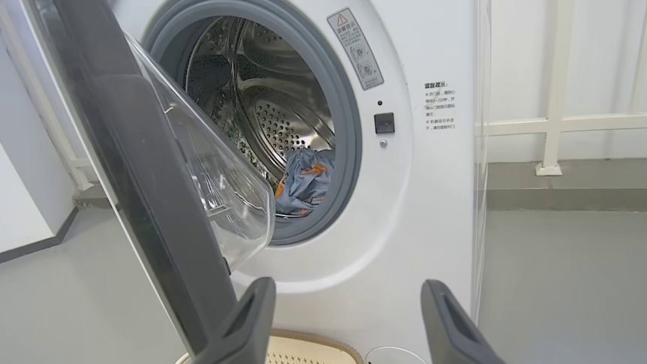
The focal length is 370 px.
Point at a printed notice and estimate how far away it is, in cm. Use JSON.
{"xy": [341, 22], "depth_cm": 36.5}
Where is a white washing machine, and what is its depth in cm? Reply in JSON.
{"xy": [322, 52], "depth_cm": 38.4}
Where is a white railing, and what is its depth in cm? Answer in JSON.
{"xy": [552, 125], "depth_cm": 108.3}
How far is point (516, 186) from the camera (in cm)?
111.7
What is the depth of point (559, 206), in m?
1.099
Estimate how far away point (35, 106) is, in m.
1.533
